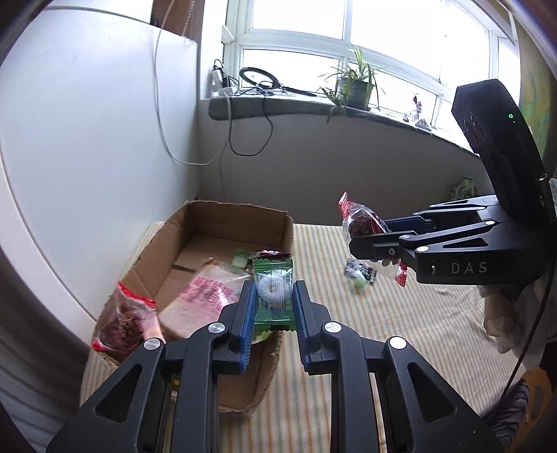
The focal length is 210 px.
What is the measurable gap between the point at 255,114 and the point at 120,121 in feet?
1.478

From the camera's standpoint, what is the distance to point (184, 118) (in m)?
0.492

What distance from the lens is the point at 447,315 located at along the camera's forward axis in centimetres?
23.8

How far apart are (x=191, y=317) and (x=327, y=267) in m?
0.205

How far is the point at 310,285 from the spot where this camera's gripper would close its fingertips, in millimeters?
165

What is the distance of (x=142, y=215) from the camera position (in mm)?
344

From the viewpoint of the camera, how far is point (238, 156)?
673 millimetres

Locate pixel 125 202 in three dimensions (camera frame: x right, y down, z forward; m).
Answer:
(-0.242, -0.047, 0.285)

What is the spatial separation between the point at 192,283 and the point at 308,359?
18.2 cm

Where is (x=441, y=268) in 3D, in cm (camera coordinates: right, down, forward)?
(7.8, 1.7, 7.7)

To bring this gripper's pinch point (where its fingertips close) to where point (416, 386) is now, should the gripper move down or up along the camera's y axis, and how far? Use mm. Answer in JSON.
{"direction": "down", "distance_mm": 18}

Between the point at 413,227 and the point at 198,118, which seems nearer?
the point at 413,227

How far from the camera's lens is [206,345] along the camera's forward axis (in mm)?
67

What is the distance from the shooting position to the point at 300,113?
59.6 cm

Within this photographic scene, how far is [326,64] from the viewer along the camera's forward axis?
3.425ft

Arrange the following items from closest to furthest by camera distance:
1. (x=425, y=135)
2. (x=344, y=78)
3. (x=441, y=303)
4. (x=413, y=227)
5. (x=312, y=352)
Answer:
(x=312, y=352) < (x=413, y=227) < (x=441, y=303) < (x=344, y=78) < (x=425, y=135)

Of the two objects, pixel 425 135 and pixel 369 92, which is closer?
pixel 369 92

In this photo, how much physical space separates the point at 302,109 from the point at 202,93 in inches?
12.96

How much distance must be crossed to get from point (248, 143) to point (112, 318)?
2.054 feet

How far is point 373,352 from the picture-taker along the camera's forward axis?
6.6 cm

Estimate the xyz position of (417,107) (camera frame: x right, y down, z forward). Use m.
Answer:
(0.660, -0.573, 0.699)

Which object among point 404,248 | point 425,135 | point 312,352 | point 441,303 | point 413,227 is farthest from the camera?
point 425,135

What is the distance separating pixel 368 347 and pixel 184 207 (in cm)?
30.4

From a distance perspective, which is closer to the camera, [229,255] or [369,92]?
[229,255]

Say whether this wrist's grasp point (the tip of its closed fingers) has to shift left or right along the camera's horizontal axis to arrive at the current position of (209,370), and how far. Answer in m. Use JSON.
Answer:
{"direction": "left", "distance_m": 0.021}

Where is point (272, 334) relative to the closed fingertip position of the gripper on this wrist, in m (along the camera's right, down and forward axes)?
(-0.002, 0.057, 0.047)

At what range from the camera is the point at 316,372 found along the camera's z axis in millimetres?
67
